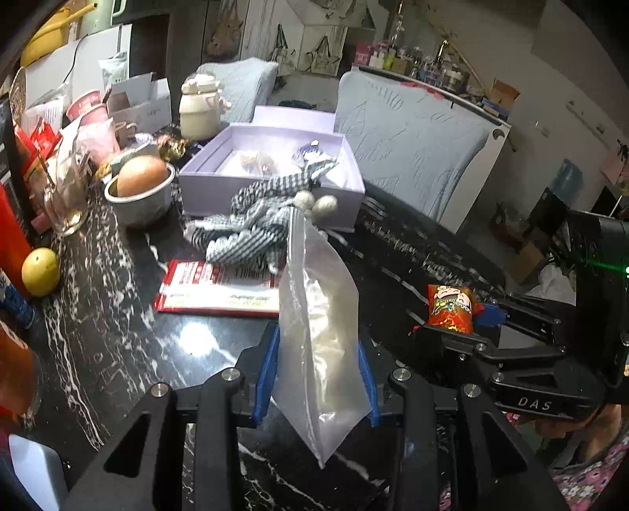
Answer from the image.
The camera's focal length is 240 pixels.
Q1. Distance between the spot at (279, 194) and the spot at (453, 394) please
Measure in millimetres. A rough figure will do. Just the number.
A1. 210

Q2. Please tell me the depth of the spot at (416, 91) as seen from the camera. Measure in millimetres. A rough figure will do. Just the number.
A2. 523

Q3. The spot at (322, 95) is how far from the camera? Measure in millimetres. A rough figure will do. Just the number.
A3. 1878

Q4. Ranking the spot at (248, 164) and the spot at (453, 394) by distance from the camera, which comes out farther?
A4. spot at (248, 164)

Q5. How much distance separates the camera from the spot at (279, 194)? Measure in millimetres. A rough figure will do. Just the number.
A5. 223

Q6. Say how far the spot at (358, 144) is from the spot at (416, 91). Measure in millimetres. A rough figure will do. Just the number.
A6. 258

Q7. Depth to the spot at (329, 341), please. Measure in millimetres. A rough figure will do. Just the number.
A7. 103

